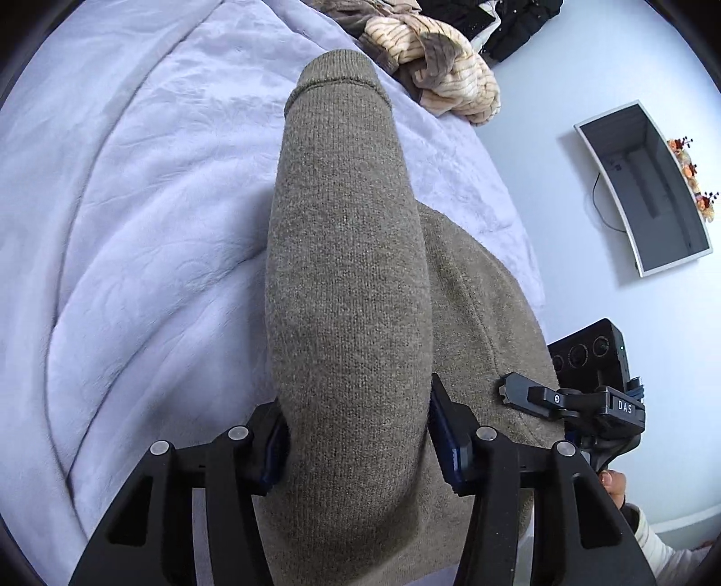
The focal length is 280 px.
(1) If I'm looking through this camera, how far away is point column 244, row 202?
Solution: Looking through the camera, point column 244, row 202 is about 172 millimetres away.
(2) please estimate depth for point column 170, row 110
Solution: From the viewpoint of this photo, point column 170, row 110 is 142 millimetres away.
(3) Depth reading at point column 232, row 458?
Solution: The photo places point column 232, row 458 at a depth of 64 millimetres.
